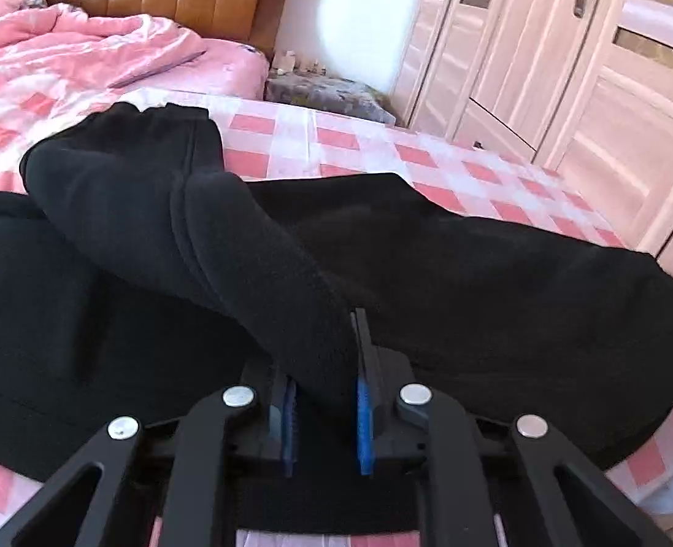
The spot at (308, 112) — depth, in m? Reply in plain English.
0.528m.

Between the spot at (602, 361) and the spot at (589, 76), which is at greater depth? Reply in plain English.
I think the spot at (589, 76).

distance camera the spot at (501, 139)
Answer in m. Reply in plain English.
Approximately 0.897m.

How far is the spot at (327, 470) away from the spot at (602, 361), in m? Reply in plain English.
That's roughly 0.215m.

I'd like to know the distance between the spot at (308, 112) and the spot at (589, 76). Answer in m. Reply in plain English.
Around 0.591m.

farther from camera: the spot at (327, 470) than the spot at (575, 170)?
Nope.

Compute the depth of the spot at (159, 365) in camera coordinates. Answer in m. Reply in plain English.
Its depth is about 0.191m.

